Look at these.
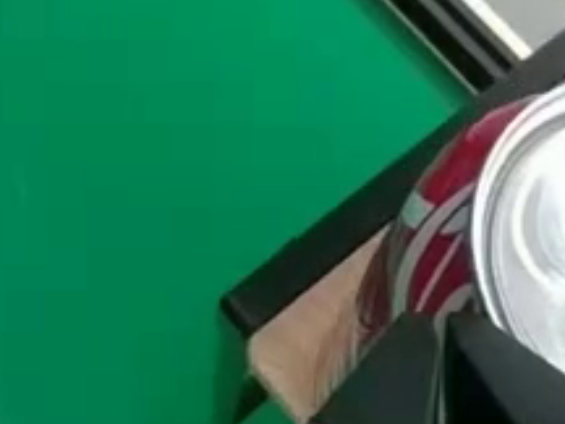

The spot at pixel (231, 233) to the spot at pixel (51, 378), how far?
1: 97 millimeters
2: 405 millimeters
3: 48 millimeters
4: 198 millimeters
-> 1
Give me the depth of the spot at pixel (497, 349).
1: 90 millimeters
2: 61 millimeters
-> 1
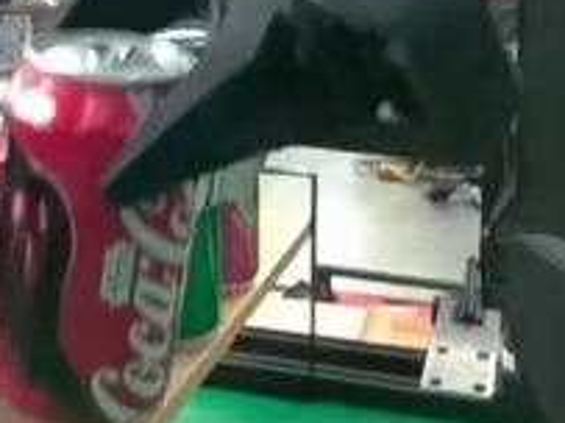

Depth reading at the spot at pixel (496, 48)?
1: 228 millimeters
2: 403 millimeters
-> 1
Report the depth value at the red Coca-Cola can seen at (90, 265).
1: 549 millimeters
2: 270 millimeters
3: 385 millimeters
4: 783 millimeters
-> 2
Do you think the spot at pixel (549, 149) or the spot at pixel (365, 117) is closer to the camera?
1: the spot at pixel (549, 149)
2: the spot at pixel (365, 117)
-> 2
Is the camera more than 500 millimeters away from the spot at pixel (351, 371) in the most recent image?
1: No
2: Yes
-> 2
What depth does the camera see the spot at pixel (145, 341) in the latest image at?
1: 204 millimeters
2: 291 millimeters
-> 2
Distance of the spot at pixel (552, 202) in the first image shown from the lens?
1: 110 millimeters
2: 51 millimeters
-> 1
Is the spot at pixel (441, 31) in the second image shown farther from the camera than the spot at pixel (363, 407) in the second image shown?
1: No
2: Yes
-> 1
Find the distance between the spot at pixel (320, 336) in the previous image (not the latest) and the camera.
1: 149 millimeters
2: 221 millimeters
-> 2
